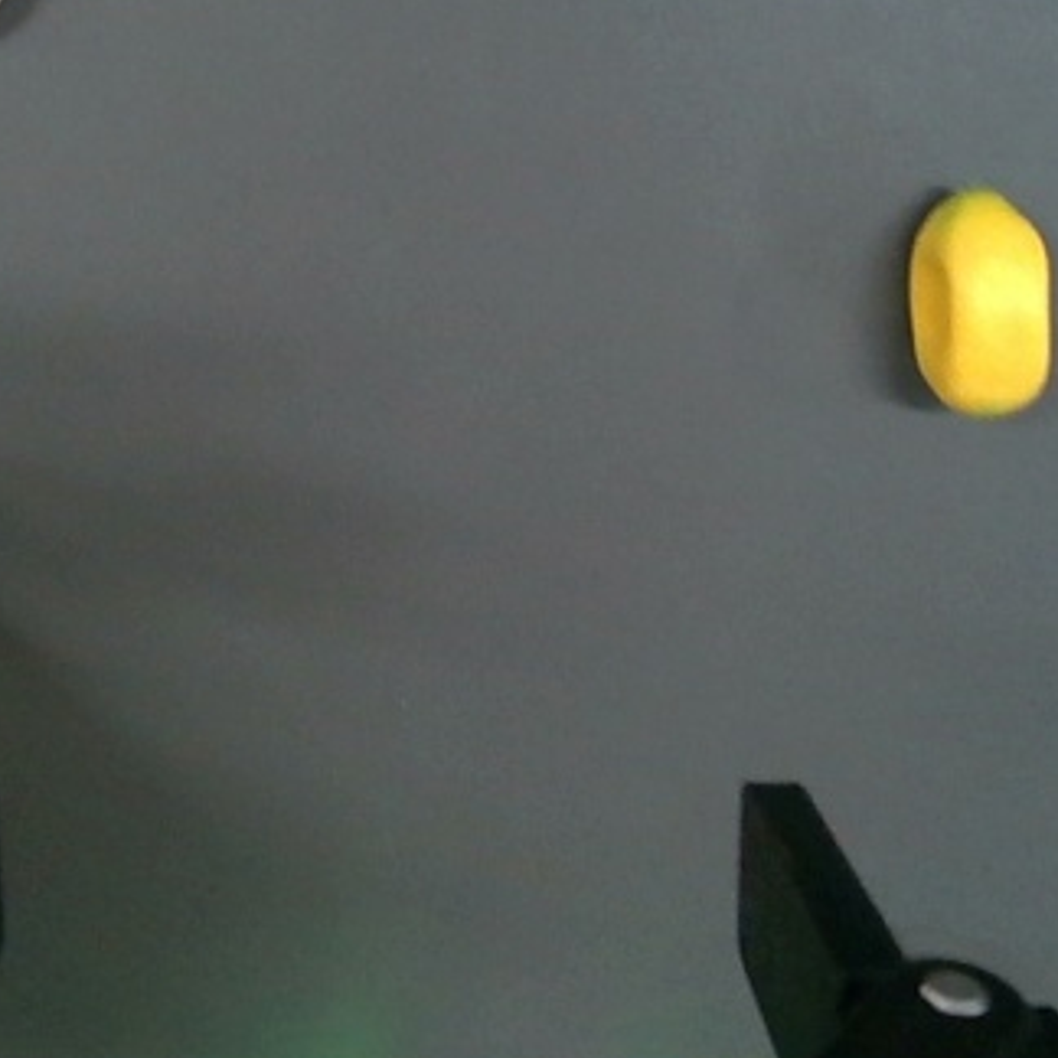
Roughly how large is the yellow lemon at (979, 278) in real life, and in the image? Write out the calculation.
Physical span ≈ 8.2 cm
Endpoints: (979, 191), (979, 416)
Span in pixels = 416 - 191 = 225 px
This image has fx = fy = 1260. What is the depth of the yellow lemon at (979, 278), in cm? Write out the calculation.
Depth = focal length · physical span / span in pixels = 1260 · 8.2 / 225 = 45.9 cm
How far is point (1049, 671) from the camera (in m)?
0.53
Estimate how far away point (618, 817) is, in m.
0.56
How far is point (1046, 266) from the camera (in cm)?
44.8
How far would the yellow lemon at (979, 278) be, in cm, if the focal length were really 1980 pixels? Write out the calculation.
Depth = focal length · physical span / span in pixels = 1980 · 8.2 / 225 = 72.2 cm
